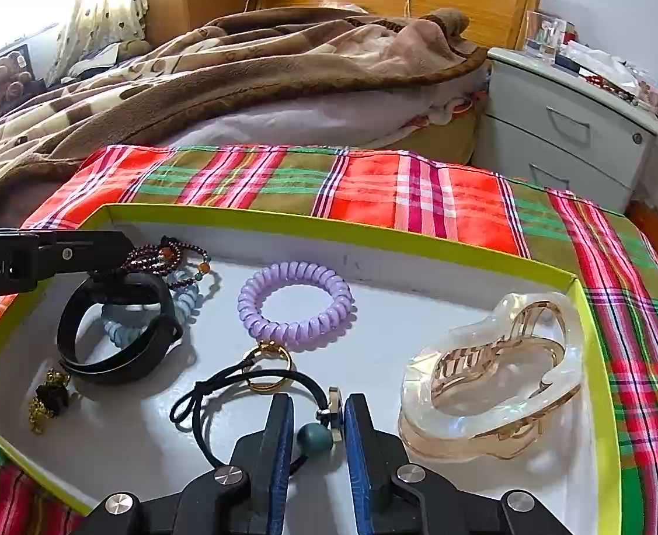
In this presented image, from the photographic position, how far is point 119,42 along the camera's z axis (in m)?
1.723

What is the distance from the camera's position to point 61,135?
0.457 metres

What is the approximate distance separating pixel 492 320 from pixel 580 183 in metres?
0.725

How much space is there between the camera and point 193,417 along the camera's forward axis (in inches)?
4.91

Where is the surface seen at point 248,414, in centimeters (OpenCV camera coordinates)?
(-3.2, 5.7, 13.0)

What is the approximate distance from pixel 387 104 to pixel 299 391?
22.09 inches

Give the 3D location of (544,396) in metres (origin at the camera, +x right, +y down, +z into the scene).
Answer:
(0.069, 0.038, 0.094)

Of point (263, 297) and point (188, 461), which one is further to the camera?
point (263, 297)

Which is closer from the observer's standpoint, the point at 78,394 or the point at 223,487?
the point at 223,487

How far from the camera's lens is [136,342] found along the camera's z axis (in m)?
0.133

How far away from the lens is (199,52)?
2.805 ft

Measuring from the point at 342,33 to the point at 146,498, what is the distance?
1.119 m

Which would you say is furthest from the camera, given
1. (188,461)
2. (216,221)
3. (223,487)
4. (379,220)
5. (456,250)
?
(379,220)

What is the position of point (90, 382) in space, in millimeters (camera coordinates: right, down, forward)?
(-111, 50, 134)

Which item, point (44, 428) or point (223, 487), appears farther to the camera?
point (44, 428)

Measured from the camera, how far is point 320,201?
0.235 metres

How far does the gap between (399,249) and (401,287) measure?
0.021m

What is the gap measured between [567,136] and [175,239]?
76.5 cm

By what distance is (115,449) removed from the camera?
11.4 cm

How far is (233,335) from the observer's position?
0.159 meters

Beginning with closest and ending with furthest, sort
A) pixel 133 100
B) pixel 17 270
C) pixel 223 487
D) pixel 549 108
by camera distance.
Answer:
1. pixel 223 487
2. pixel 17 270
3. pixel 133 100
4. pixel 549 108

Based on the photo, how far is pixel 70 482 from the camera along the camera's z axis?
0.100m

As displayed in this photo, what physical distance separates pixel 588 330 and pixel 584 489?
69 mm
